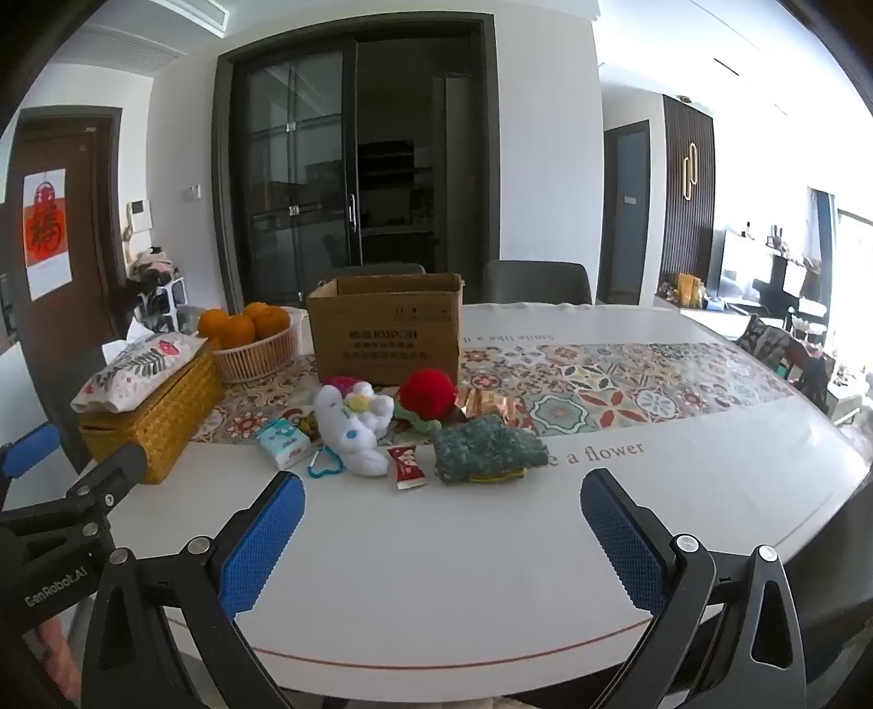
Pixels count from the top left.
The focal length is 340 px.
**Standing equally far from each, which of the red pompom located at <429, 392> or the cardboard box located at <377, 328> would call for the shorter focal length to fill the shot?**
The cardboard box

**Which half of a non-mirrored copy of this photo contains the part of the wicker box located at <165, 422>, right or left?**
Left

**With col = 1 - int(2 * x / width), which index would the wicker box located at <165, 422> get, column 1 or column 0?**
Column 1

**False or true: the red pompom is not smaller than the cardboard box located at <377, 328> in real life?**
False

